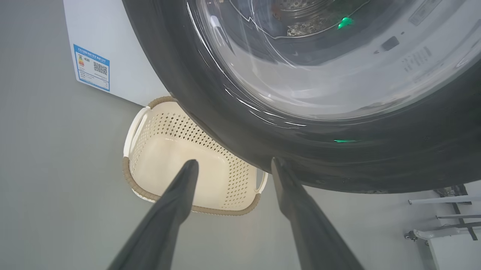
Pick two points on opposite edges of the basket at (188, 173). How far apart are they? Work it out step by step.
Real size: about 26.8 cm
Opposite edges: (130, 127), (240, 215)
Apparent size = sqrt((240 - 130)^2 + (215 - 127)^2) = 141 px
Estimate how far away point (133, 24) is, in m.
0.235
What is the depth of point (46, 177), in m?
0.319
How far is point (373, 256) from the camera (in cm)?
69.5
